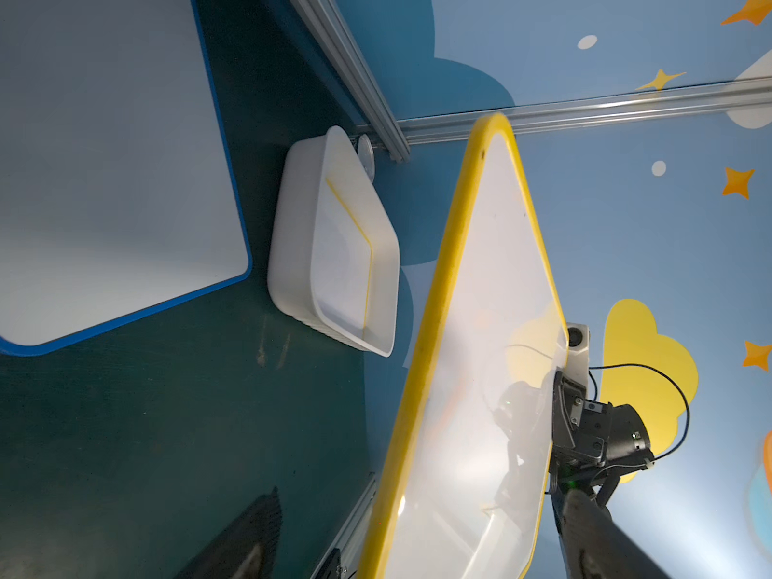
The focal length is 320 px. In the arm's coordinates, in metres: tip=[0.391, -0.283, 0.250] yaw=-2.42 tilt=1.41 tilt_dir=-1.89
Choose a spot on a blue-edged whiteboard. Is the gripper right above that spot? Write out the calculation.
Blue-edged whiteboard: pixel (103, 224)
Spot straight below the gripper: (418, 493)
Offset right in the image ≈ 0.073 m (as if seen from straight overhead; perspective puts the point's pixel left of the landing spot)
Offset up in the image ≈ 0.112 m
Image right, in the arm's axes = (cos(yaw), sin(yaw)) = (cos(-2.42), sin(-2.42)) = (-0.751, -0.661)
Image up, in the arm's axes = (-sin(yaw), cos(yaw)) = (0.661, -0.751)
Move = offset right × image right + offset up × image up = 0.073 × (-0.751, -0.661) + 0.112 × (0.661, -0.751) = (0.019, -0.132) m
Goal = tip + move = (0.391, -0.283) + (0.019, -0.132) = (0.410, -0.415) m
Distance to move = √(0.019² + (-0.132)²) = 0.133 m
Lined up (within 0.02 m)? 0.133 ≥ 0.02, so no
